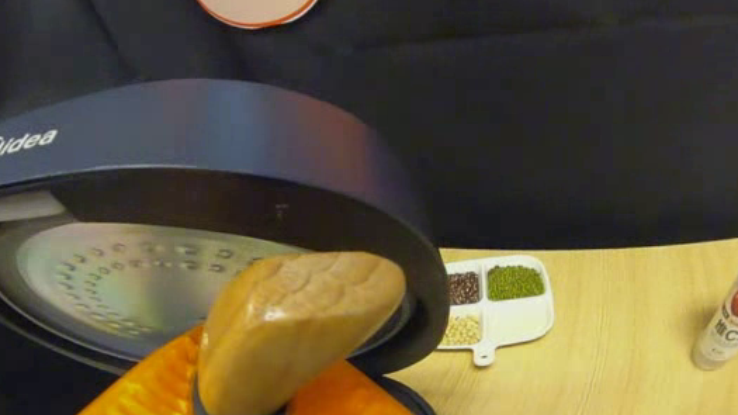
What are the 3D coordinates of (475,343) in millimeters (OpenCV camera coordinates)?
(126, 173, 475)

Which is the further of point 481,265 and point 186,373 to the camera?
point 481,265

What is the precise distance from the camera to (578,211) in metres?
0.591

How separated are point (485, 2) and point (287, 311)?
0.490 m

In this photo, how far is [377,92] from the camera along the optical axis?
0.592 metres

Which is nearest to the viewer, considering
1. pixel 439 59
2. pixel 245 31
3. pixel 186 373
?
pixel 186 373

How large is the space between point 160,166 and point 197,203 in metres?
0.014

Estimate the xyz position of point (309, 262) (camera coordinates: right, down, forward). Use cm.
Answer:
(-1.2, 1.3, 9.4)

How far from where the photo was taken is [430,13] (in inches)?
19.20

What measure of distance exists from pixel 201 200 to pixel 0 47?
2.526 feet

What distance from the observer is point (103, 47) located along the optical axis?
0.665 m

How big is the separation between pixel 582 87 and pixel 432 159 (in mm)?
239

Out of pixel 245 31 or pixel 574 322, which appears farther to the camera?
pixel 245 31

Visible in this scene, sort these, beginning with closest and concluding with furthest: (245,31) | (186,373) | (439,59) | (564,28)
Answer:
1. (186,373)
2. (564,28)
3. (439,59)
4. (245,31)

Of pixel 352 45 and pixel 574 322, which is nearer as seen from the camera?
pixel 574 322

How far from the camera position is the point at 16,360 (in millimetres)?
739

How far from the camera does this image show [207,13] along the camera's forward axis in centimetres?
59.8

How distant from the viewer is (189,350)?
0.389 ft

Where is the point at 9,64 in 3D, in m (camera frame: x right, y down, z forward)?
(-0.599, -0.257, 0.540)

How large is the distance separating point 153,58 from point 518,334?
2.393ft

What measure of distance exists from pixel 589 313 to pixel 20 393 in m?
1.116

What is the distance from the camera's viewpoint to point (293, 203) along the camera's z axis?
9.8 centimetres

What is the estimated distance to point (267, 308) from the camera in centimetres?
8.3
